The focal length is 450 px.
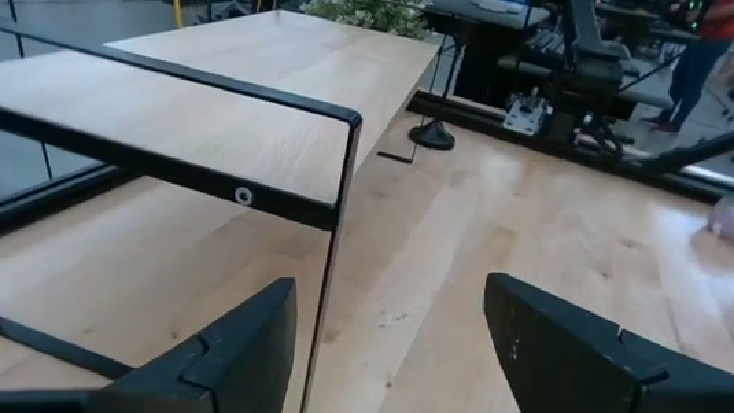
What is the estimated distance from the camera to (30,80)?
0.20m

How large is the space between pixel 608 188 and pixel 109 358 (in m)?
0.62

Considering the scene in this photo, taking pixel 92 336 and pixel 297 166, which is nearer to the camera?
pixel 297 166

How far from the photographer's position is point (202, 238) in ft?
1.20

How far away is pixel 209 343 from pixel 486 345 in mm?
287

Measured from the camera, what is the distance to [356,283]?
1.156 feet

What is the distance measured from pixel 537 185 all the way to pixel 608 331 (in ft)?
1.80

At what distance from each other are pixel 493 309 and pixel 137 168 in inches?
5.59

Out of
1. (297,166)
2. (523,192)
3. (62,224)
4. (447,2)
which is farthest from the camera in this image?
(447,2)

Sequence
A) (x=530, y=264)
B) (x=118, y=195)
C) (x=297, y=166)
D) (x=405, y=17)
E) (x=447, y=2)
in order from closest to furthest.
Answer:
(x=297, y=166) → (x=118, y=195) → (x=530, y=264) → (x=405, y=17) → (x=447, y=2)

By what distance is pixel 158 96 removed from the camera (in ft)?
0.72

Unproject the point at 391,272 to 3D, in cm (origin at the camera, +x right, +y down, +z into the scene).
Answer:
(2.0, 5.5, 37.4)

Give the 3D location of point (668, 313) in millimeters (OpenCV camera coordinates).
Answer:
(266, 95, 400)

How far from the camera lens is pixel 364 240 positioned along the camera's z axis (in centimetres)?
40.7

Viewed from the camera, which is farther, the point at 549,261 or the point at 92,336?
the point at 549,261

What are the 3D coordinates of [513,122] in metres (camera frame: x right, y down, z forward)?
(0.239, -0.137, 0.738)

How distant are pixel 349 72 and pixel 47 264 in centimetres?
25.9

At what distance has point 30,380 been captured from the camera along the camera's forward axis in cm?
22.9

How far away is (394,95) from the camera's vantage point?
11.85 inches

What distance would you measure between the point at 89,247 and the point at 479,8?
100.1 centimetres

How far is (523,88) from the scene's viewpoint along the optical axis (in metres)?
1.01

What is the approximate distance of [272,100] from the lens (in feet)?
0.47

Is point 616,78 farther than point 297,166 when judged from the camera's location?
Yes
